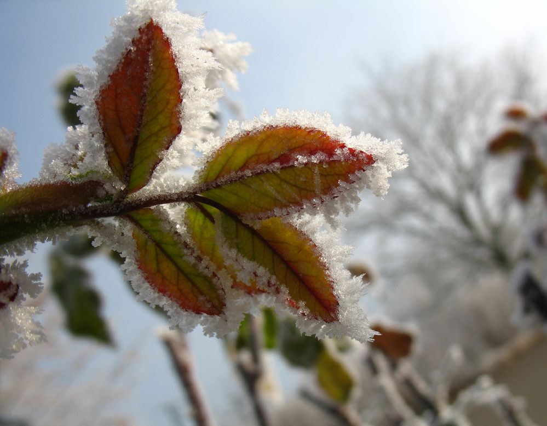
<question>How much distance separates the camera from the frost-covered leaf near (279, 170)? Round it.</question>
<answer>11 centimeters</answer>
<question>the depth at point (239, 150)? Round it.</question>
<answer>11 centimeters</answer>
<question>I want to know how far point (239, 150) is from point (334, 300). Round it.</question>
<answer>3 centimeters</answer>
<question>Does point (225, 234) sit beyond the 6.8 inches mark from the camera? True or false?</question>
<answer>false</answer>
